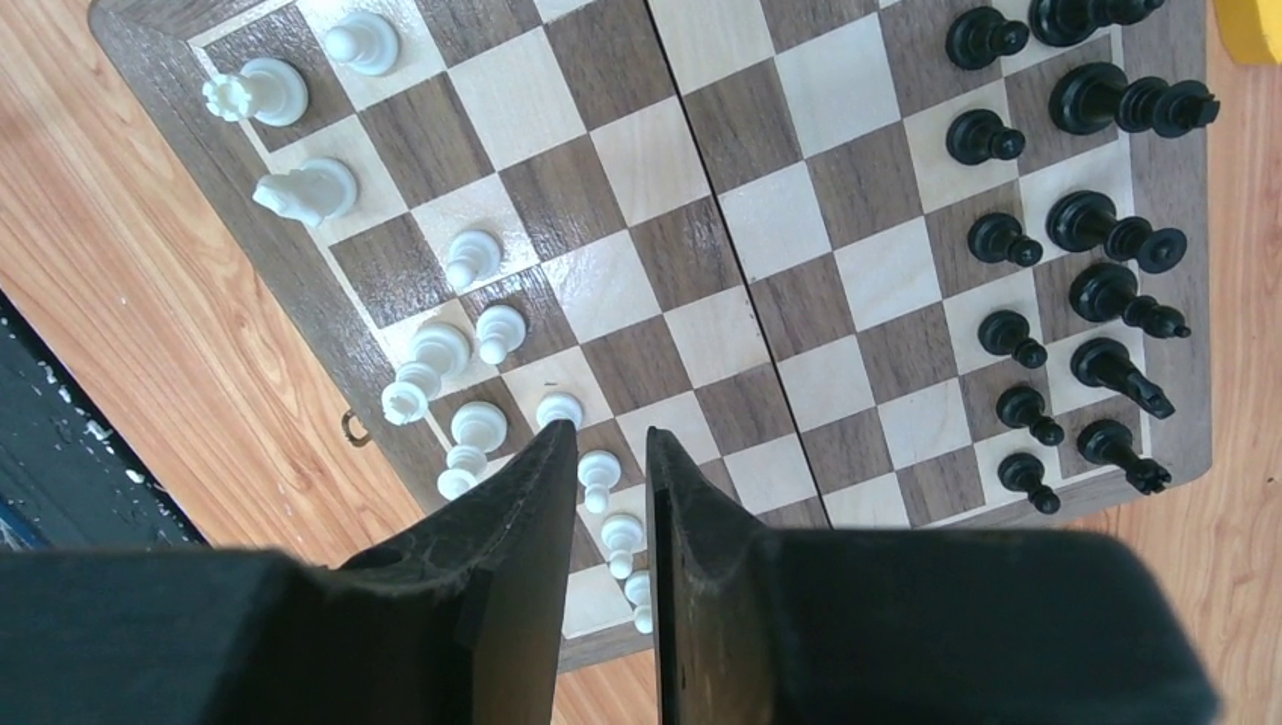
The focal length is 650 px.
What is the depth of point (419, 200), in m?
0.197
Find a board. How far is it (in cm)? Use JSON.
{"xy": [723, 197], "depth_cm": 19.8}
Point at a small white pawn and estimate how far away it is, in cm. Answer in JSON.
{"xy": [599, 464], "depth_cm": 23.5}
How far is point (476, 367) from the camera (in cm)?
22.2
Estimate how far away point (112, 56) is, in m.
0.179
